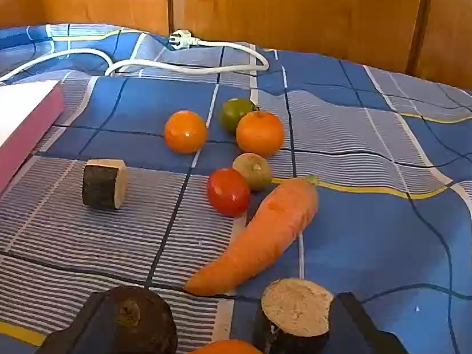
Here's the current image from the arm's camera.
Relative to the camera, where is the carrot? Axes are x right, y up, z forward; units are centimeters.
(3.9, -0.4, 19.7)

